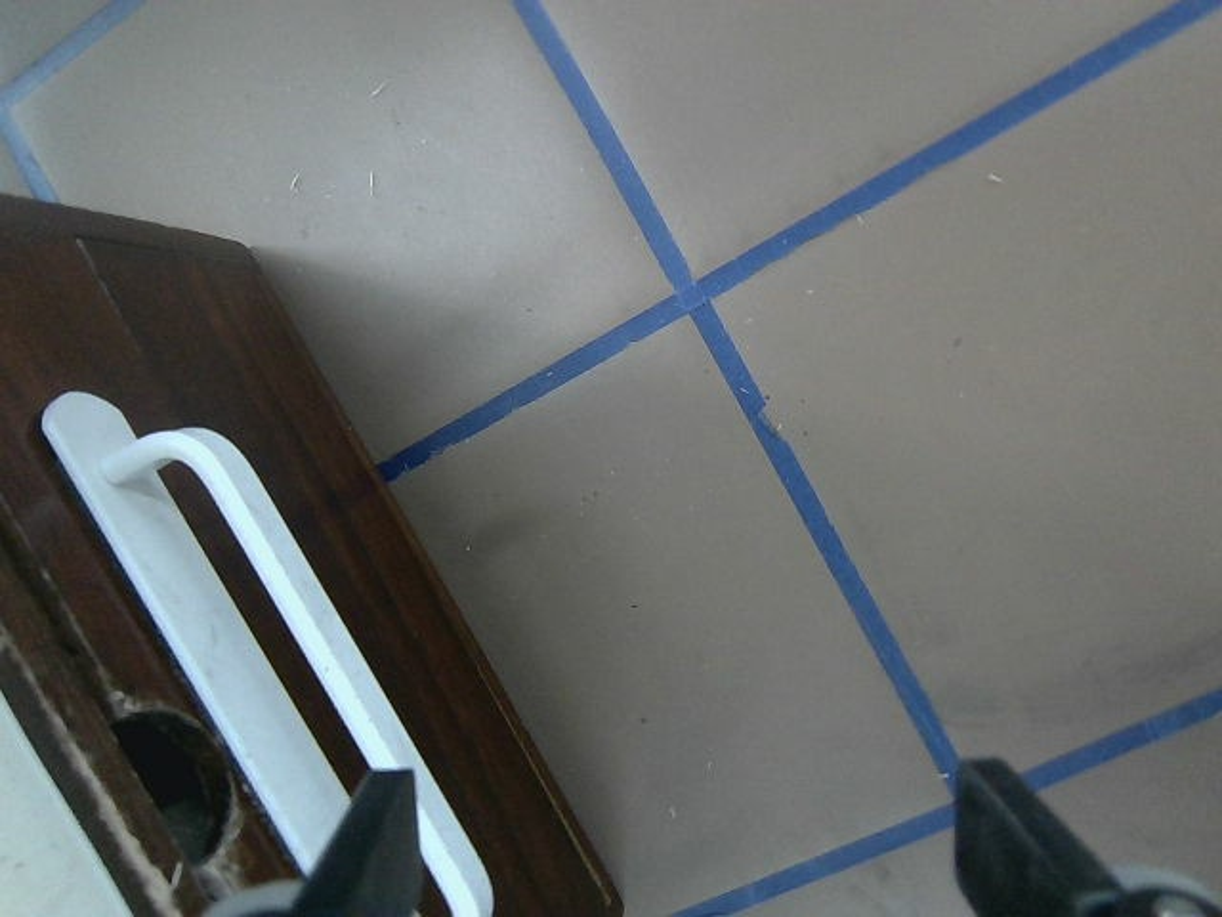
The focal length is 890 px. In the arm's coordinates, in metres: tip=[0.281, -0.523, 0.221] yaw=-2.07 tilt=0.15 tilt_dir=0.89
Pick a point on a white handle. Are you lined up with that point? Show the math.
White handle: at (111, 467)
Going straight down, the gripper lands at: (722, 557)
Error right in the picture ≈ -0.154 m
Error up in the picture ≈ 0.054 m
Picture right, in the arm's axes = (cos(yaw), sin(yaw)) = (cos(-2.07), sin(-2.07)) = (-0.479, -0.878)
Picture up, in the arm's axes = (-sin(yaw), cos(yaw)) = (0.878, -0.479)
Move = error right * picture right + error up * picture up = -0.154 * (-0.479, -0.878) + 0.054 * (0.878, -0.479) = (0.121, 0.109) m
Goal = tip + move = (0.281, -0.523) + (0.121, 0.109) = (0.402, -0.414) m
Length of the move = sqrt(0.121^2 + 0.109^2) = 0.163 m
Lined up (within 0.02 m)? 0.163 >= 0.02, so no
